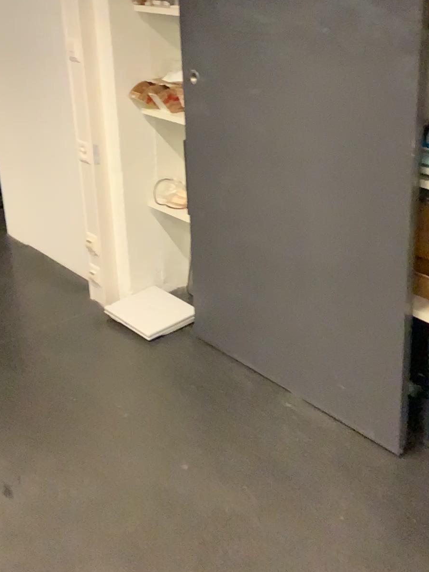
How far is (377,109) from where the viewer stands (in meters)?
2.01

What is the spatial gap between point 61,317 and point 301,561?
1646mm

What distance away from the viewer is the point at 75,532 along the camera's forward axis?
2.14 metres

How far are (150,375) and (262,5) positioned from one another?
1378mm

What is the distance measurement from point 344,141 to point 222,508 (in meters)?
1.09

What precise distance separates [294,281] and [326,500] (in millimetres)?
683

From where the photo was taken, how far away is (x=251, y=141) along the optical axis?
246 centimetres

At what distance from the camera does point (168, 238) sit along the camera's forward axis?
11.2 feet

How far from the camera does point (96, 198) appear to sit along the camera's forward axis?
321 centimetres

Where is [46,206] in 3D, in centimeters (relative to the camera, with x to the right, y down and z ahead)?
(-82, -39, 376)

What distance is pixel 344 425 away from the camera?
250 centimetres

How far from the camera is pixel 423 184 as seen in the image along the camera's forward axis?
2088 mm

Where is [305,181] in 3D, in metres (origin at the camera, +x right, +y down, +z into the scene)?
(0.28, -0.32, 2.32)

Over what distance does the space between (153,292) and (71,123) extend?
32.4 inches

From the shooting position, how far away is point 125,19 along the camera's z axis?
2.88 m

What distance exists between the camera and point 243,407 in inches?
104

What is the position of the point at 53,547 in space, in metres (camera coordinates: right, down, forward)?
(-0.42, 0.68, 2.10)
